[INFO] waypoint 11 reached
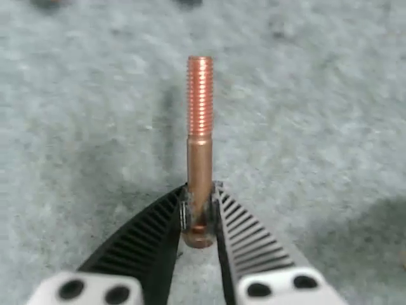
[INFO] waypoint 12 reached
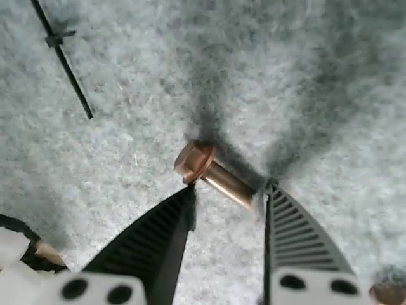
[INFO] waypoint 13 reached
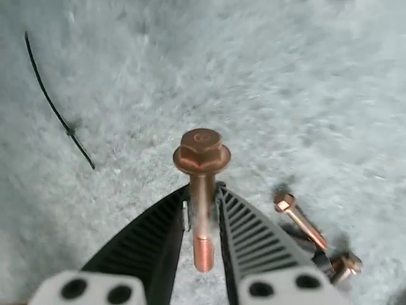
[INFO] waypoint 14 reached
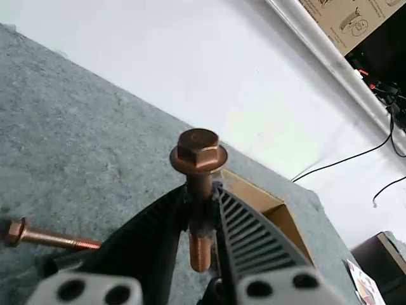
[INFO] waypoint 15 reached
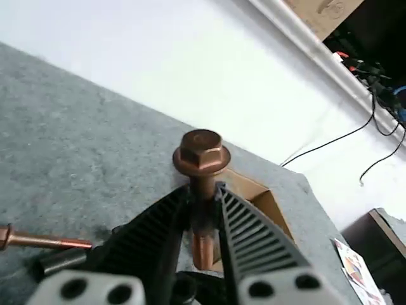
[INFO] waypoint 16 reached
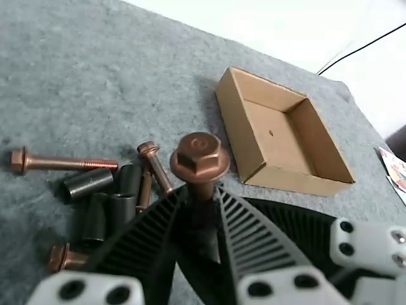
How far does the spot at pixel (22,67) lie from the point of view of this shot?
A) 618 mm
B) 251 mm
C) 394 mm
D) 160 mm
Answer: B
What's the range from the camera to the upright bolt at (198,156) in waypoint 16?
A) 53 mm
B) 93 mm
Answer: B
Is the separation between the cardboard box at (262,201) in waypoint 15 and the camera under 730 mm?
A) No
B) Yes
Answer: B
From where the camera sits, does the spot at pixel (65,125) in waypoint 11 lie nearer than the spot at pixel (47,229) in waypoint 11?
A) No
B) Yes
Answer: B
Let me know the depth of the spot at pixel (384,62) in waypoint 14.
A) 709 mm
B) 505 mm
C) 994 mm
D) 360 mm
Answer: A
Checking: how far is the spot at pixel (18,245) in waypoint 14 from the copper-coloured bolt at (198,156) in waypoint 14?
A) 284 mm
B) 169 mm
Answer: B
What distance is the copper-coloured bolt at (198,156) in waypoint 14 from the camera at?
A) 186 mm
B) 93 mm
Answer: B
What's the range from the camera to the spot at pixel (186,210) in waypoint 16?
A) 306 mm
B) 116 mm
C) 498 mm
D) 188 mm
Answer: B
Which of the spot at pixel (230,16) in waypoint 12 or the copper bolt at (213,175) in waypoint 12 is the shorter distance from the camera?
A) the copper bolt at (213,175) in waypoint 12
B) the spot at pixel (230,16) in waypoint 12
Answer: B
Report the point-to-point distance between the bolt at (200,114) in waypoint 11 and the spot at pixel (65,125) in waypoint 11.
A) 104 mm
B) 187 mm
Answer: A
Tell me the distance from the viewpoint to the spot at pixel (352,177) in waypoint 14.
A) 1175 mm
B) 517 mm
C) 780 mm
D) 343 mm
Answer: C
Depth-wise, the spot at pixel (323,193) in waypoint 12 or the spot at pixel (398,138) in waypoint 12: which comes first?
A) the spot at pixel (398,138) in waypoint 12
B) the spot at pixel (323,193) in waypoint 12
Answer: A
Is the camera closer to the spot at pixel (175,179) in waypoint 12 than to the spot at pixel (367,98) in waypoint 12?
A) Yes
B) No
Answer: B
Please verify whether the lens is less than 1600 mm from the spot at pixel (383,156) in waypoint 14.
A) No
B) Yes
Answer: B
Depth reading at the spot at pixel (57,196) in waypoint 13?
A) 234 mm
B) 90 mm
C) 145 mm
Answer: A
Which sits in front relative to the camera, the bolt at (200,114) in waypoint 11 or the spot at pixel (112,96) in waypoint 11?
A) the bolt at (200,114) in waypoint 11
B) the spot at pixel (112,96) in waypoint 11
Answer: A
